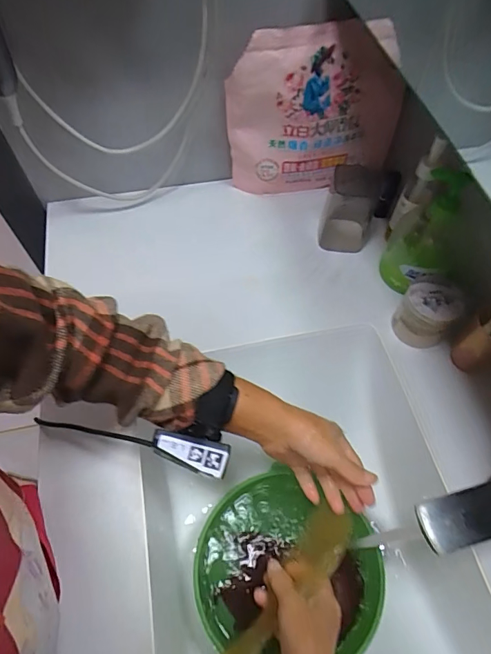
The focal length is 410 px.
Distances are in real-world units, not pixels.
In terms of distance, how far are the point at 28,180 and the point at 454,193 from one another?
0.550 metres

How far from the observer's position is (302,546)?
1.424 feet

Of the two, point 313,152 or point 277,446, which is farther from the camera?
point 313,152

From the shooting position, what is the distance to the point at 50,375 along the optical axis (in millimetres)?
298

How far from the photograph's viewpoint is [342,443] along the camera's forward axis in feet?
1.343

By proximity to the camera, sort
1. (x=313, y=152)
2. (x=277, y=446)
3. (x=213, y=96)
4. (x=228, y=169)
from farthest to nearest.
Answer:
(x=228, y=169)
(x=313, y=152)
(x=213, y=96)
(x=277, y=446)

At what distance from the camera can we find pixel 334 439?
0.396 meters

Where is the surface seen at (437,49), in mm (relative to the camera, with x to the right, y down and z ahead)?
(234, -338, 506)

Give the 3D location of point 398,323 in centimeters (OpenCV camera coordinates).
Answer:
(18.8, -0.3, 50.2)

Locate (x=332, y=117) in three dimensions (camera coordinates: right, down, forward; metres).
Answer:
(0.116, -0.278, 0.552)

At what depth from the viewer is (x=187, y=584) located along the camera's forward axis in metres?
0.486

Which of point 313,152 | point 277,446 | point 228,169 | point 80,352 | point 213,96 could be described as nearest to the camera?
point 80,352

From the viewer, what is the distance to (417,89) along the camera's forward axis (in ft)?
1.817

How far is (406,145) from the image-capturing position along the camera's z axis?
2.049 ft

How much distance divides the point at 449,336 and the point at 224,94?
403mm

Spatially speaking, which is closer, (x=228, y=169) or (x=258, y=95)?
(x=258, y=95)

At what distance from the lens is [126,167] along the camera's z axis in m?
0.564

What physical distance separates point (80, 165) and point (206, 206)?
178 millimetres

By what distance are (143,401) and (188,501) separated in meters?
0.239

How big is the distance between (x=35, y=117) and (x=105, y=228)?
168mm

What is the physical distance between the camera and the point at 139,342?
34.0 centimetres

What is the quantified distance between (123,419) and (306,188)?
46.3cm

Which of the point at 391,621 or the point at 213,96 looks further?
the point at 213,96
